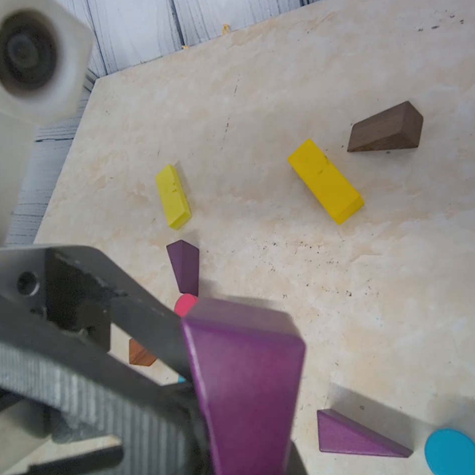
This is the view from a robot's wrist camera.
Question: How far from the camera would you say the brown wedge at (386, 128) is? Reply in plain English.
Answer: It's 29.4 cm away.

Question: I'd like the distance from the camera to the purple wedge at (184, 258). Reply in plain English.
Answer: Depth: 36.4 cm.

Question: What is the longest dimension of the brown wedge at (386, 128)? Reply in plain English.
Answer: 6.1 cm.

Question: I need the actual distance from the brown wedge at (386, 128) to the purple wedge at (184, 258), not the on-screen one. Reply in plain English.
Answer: Around 23.1 cm, point to point.

